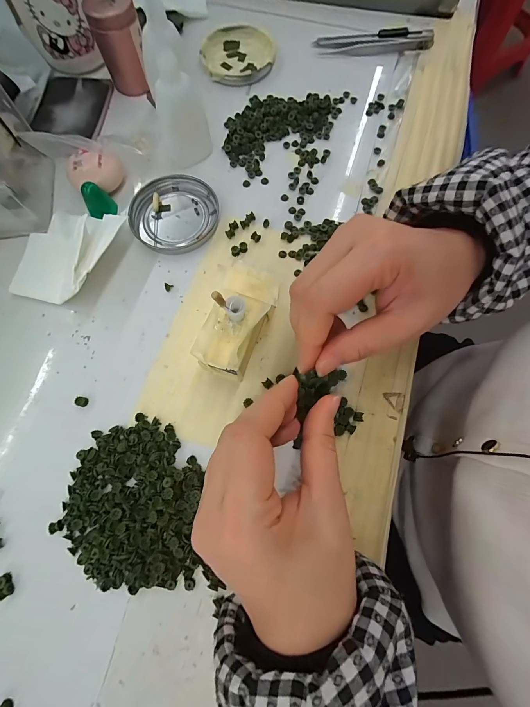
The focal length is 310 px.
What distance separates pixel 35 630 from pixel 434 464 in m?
0.308

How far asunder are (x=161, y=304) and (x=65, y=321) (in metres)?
0.080

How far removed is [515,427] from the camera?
194mm

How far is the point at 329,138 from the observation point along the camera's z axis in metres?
0.308

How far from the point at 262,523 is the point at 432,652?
415 mm

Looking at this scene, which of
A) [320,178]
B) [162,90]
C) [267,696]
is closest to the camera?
[267,696]

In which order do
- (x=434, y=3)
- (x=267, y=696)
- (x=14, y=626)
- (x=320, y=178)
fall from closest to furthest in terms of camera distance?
(x=267, y=696), (x=14, y=626), (x=320, y=178), (x=434, y=3)

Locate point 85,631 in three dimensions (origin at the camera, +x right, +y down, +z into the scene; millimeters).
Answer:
(-114, 177, 196)

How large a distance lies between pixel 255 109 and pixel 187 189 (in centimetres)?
11.8

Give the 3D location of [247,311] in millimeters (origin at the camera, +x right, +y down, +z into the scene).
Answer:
(-12, -30, 224)

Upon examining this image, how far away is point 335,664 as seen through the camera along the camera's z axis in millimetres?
119

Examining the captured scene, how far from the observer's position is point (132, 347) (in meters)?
0.250

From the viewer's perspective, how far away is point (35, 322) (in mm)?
256

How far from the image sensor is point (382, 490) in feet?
0.722

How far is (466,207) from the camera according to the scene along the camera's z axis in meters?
0.176

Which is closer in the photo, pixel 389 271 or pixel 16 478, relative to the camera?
pixel 389 271

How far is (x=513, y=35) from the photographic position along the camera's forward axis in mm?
1301

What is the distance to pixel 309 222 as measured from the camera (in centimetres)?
27.8

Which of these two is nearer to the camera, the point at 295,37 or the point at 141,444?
the point at 141,444

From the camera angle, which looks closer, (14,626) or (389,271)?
(389,271)

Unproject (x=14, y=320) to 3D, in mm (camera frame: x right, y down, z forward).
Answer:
(-210, -28, 258)

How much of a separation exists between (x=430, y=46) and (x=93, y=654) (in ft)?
2.027

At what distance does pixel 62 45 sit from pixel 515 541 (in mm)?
550
